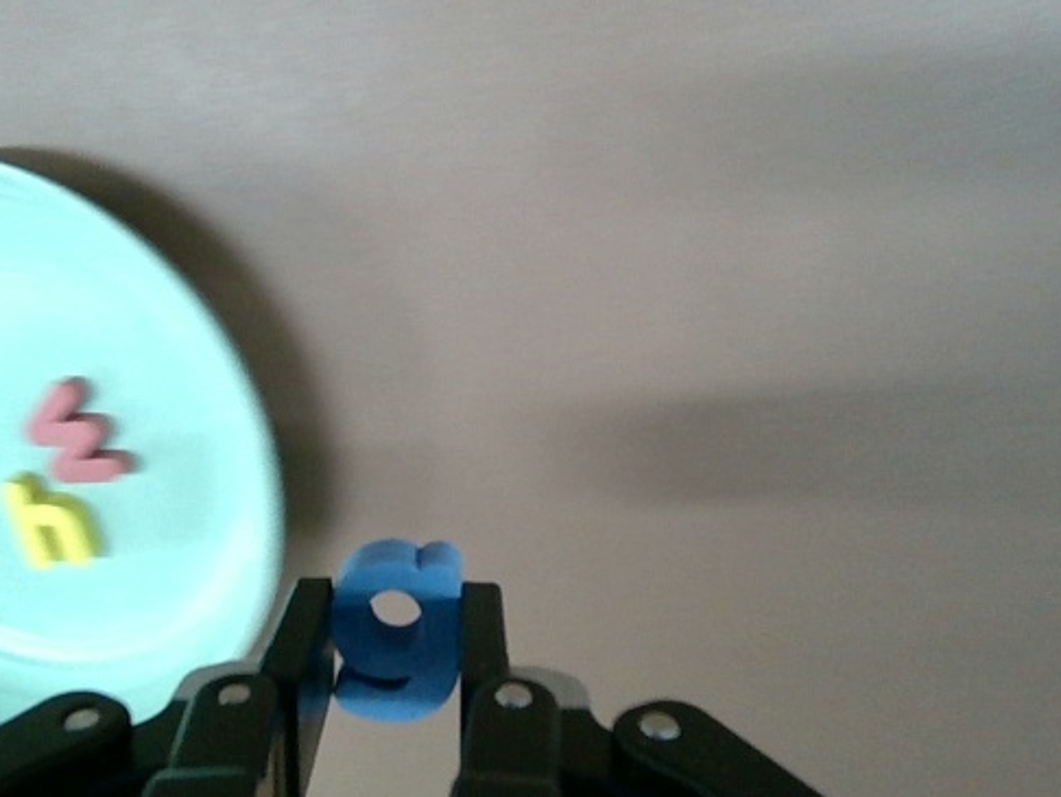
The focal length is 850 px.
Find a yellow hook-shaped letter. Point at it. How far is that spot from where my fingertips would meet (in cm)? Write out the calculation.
Where the fingertips would meet: at (394, 654), depth ~ 16.4 cm
Yellow hook-shaped letter: at (51, 522), depth ~ 27.9 cm
Forward = object depth - fingertip depth = 27.9 - 16.4 = 11.5 cm
Right of the fingertips ~ -12.1 cm
Down from the fingertips ~ 0.0 cm
Straight-line distance = sqrt(forward**2 + right**2 + down**2) = sqrt(11.5**2 + (-12.1)**2 + 0.0**2) = 16.7 cm
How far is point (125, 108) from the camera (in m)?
0.246
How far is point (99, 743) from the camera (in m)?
0.105
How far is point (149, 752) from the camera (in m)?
0.110
